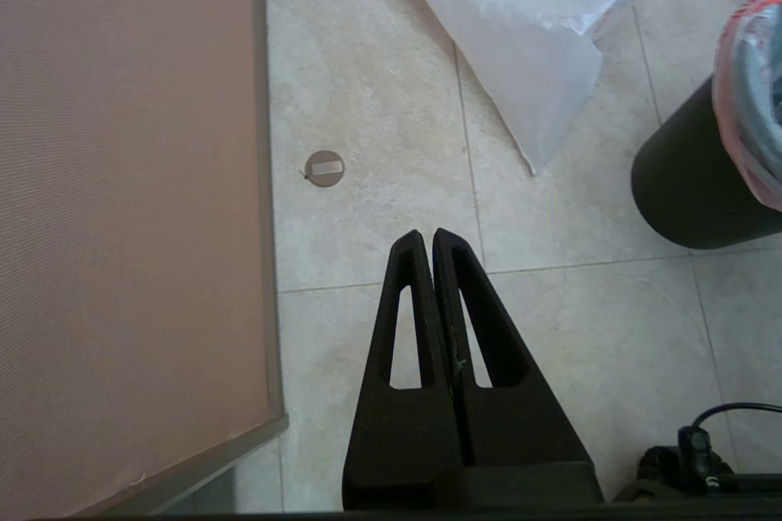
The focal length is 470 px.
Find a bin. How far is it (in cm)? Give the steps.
Location: (694, 195)
Opposite edges: (661, 126), (742, 242)
Size in pixels = √((742 − 661)² + (242 − 126)²) = 141 px
Physical size ≈ 19.0 cm
Distance from the camera = focal length × physical size / size in pixels = 470 × 19.0 / 141 = 63.3 cm
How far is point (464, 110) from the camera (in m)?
0.734
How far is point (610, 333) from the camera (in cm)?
66.4
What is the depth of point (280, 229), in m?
0.681
